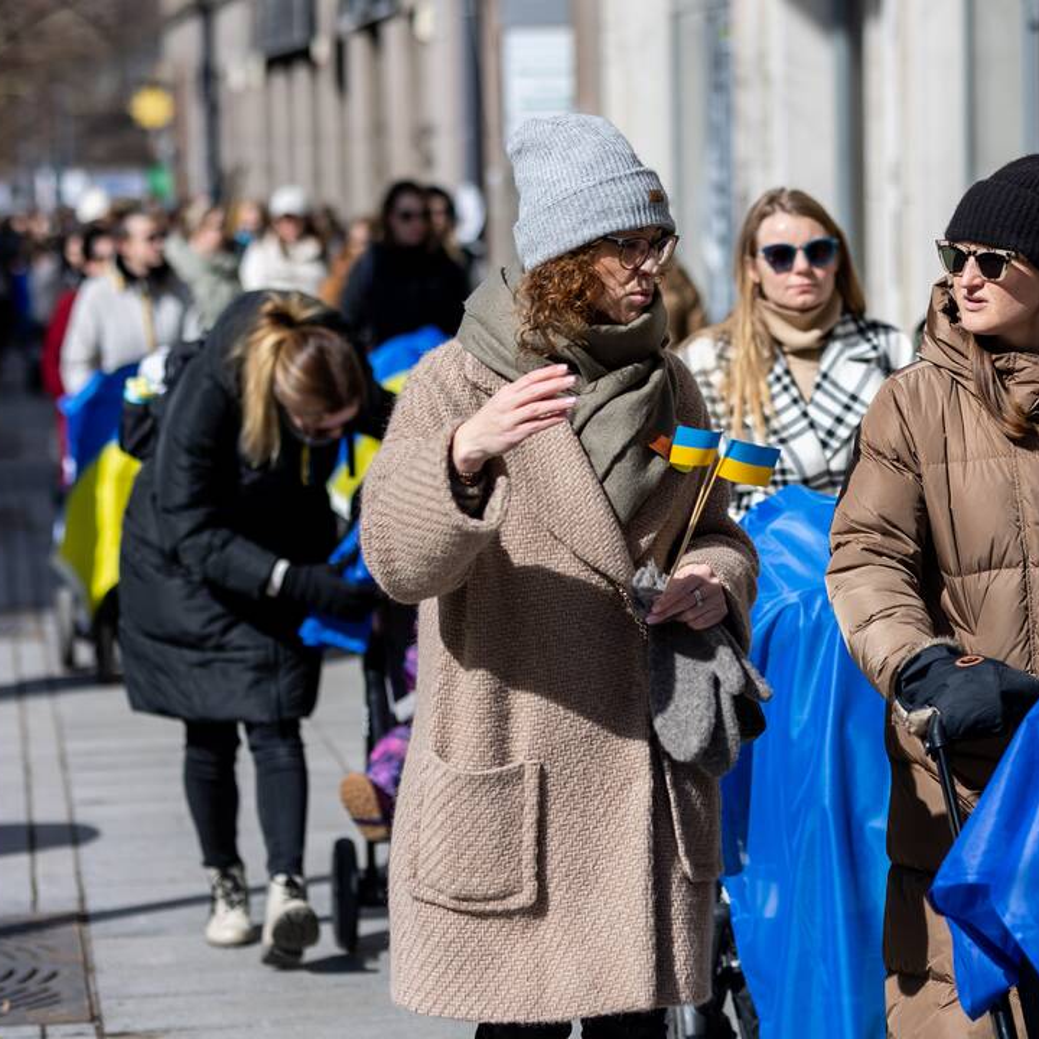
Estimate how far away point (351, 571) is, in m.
12.60
